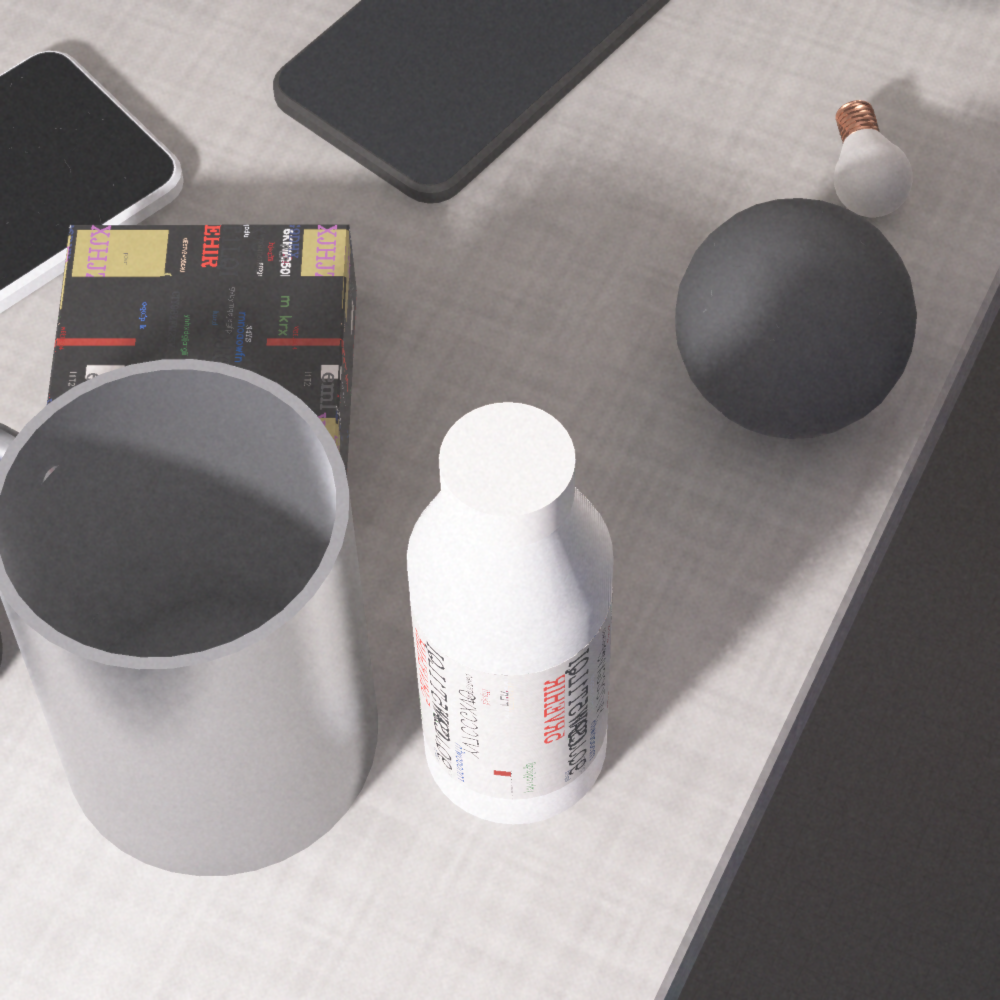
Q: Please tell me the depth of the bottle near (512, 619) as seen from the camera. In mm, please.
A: 579
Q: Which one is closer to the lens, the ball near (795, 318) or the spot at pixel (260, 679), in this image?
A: spot at pixel (260, 679)
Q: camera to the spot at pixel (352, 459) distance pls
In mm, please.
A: 726
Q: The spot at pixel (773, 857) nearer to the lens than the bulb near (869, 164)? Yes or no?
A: no
